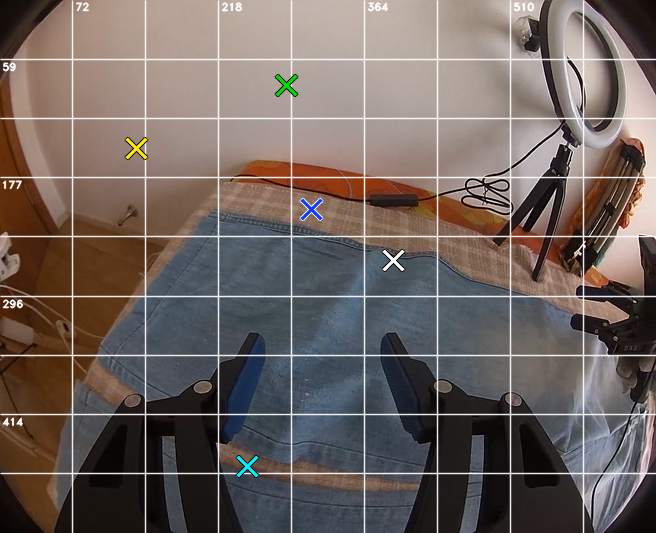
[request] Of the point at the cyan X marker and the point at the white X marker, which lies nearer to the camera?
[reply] The point at the cyan X marker.
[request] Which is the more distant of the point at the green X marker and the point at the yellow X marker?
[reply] The point at the yellow X marker.
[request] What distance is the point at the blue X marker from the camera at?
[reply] Approximately 0.322 m.
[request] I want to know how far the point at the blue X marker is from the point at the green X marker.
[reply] Approximately 0.212 m.
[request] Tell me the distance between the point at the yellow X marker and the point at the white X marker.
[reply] Approximately 0.657 m.
